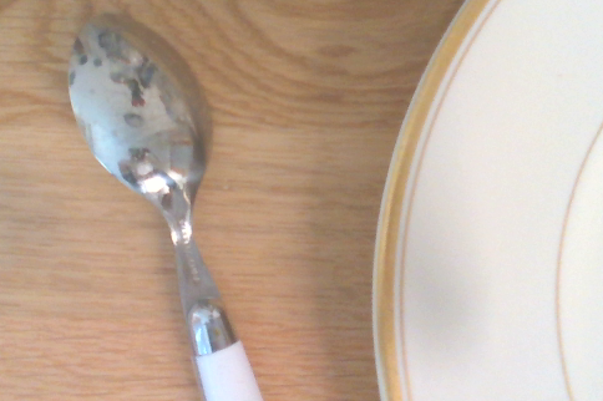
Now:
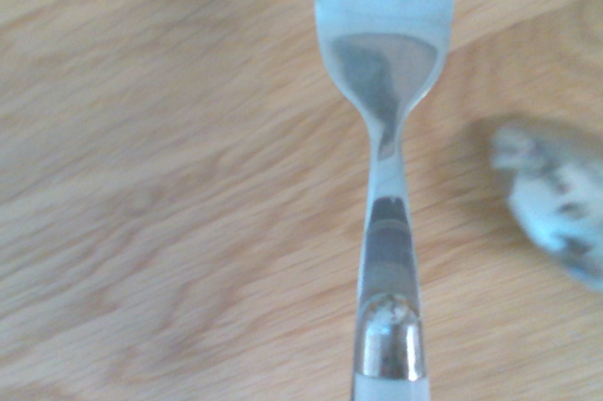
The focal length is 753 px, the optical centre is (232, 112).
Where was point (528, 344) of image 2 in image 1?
[62, 202]
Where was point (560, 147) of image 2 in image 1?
[122, 44]
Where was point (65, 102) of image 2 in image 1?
out of view
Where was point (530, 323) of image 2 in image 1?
[70, 186]
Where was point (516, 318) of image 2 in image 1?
[61, 178]
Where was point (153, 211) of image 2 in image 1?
out of view
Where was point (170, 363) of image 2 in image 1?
out of view
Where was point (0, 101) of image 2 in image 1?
out of view
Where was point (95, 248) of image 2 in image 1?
out of view
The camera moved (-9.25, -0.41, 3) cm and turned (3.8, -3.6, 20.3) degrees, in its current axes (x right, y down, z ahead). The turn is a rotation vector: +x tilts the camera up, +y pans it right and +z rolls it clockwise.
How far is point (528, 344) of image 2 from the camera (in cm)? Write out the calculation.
In image 1: (62, 202)
Lens distortion: small
Corrected for the turn = (62, 202) rotated by (-3.8, 3.6, -20.3) degrees = (159, 296)
Shift in x = 159 - 528 = -369 px
Pixels from centre = 159 - 232 = -73 px
Depth = (focal length * move right - pixels from centre * move ahead) / shift = (753 * (-9.25) - (-73) * 3) / (-369) = (-6965.25 - (-219)) / (-369) = -6746.25 / (-369) = 18.3 cm
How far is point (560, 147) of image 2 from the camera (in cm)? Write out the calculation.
In image 1: (122, 44)
Lens distortion: small
Corrected for the turn = (122, 44) rotated by (-3.8, 3.6, -20.3) degrees = (161, 127)
Shift in x = 161 - 560 = -399 px
Pixels from centre = 161 - 232 = -71 px
Depth = (focal length * move right - pixels from centre * move ahead) / shift = (753 * (-9.25) - (-71) * 3) / (-399) = (-6965.25 - (-213)) / (-399) = -6752.25 / (-399) = 16.9 cm
